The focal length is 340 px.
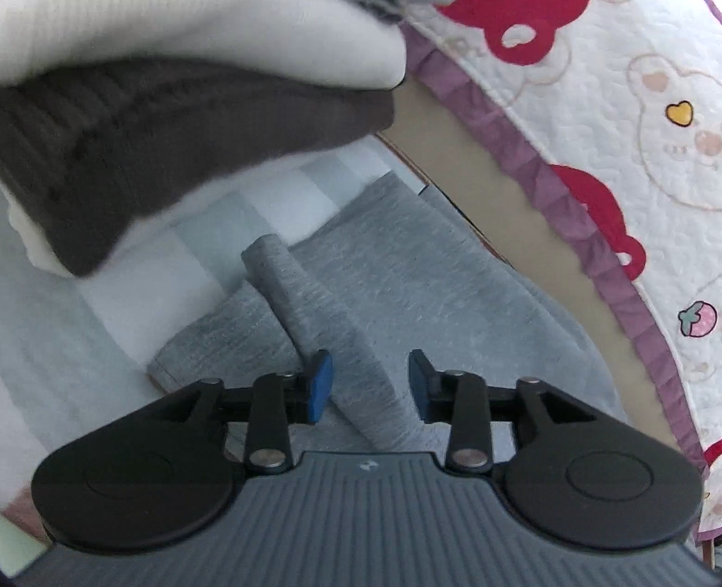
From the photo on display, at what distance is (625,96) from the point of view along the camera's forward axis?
0.27 metres

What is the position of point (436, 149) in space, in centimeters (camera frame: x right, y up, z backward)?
(10.1, 19.5, -42.7)

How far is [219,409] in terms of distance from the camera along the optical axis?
8.7 centimetres

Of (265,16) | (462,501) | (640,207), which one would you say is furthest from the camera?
(640,207)

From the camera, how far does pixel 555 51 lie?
29.1 centimetres

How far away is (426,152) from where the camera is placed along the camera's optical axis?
0.43 meters

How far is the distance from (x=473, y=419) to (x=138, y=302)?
0.17m

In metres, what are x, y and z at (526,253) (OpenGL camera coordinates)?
(0.225, 0.053, -0.425)

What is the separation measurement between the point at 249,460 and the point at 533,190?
1.439ft

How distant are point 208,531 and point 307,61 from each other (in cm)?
22.2

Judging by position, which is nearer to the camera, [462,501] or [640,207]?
[462,501]

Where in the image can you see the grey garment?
(325, 335)

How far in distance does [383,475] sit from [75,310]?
0.17 m

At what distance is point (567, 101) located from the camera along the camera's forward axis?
315mm

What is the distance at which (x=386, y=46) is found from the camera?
21.7 cm

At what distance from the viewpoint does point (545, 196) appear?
381mm

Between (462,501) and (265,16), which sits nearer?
(462,501)

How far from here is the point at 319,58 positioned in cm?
17.8
